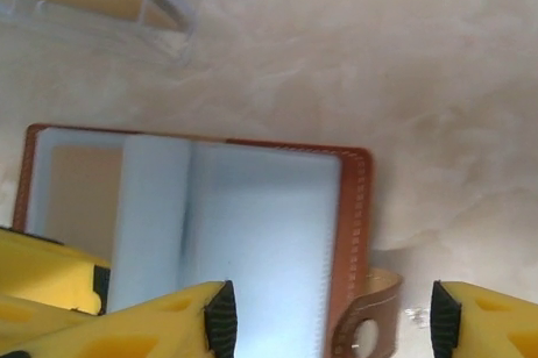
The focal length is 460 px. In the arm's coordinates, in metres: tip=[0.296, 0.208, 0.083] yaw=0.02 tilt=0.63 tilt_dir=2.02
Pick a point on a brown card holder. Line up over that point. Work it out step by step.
Brown card holder: at (366, 292)
Going straight down, the gripper lands at: (392, 252)
Error right in the picture ≈ -0.007 m
Error up in the picture ≈ -0.012 m
Picture right, in the arm's axes = (cos(yaw), sin(yaw)) = (cos(0.02), sin(0.02)) = (1.000, 0.020)
Picture up, in the arm's axes = (-sin(yaw), cos(yaw)) = (-0.020, 1.000)
Move = error right × picture right + error up × picture up = -0.007 × (1.000, 0.020) + (-0.012) × (-0.020, 1.000) = (-0.007, -0.012) m
Goal = tip + move = (0.296, 0.208) + (-0.007, -0.012) = (0.289, 0.196) m
Distance to move = √((-0.007)² + (-0.012)²) = 0.014 m
Lined up to begin with (within 0.02 m)? 0.014 < 0.02, so yes
